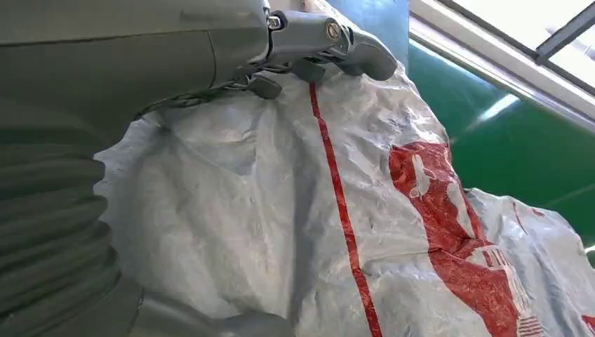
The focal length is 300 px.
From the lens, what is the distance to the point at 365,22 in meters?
0.586
